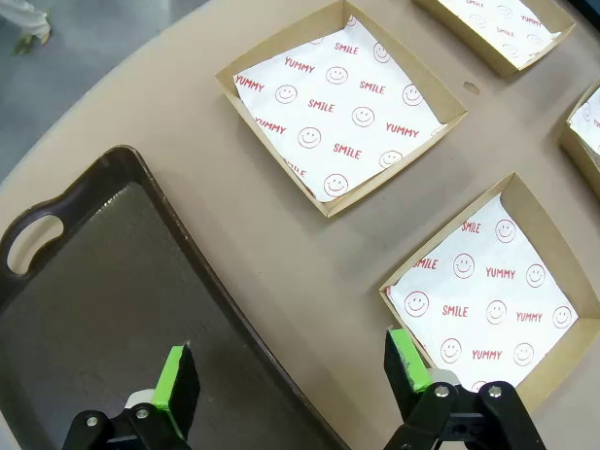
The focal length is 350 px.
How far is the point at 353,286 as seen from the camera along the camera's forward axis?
0.807 ft

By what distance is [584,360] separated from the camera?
0.708ft

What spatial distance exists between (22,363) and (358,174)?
0.36 meters

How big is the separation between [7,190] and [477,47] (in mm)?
496

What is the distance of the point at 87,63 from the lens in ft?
3.46

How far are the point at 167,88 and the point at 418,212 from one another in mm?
242

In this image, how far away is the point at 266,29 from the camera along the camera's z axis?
0.30 meters

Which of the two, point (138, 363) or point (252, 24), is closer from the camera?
point (138, 363)

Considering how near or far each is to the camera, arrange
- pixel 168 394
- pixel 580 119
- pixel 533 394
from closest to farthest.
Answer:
pixel 168 394, pixel 533 394, pixel 580 119

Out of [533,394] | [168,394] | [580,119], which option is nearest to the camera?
[168,394]

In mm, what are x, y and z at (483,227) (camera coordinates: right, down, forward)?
(136, 2, 237)

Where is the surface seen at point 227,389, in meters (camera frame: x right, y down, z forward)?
(-0.053, 0.120, 0.235)

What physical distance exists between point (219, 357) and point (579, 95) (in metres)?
0.41

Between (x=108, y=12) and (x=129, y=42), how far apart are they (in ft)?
0.90

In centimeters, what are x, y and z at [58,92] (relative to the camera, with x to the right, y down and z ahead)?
(-90.4, -50.5, 104.4)

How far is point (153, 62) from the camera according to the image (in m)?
0.30

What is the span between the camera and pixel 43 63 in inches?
43.00

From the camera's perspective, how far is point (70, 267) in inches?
10.41

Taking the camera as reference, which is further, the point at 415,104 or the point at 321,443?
the point at 415,104

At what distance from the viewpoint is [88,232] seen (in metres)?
0.27

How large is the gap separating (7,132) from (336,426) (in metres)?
1.55

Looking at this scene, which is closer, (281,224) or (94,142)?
(281,224)

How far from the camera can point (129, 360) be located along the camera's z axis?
0.804 ft
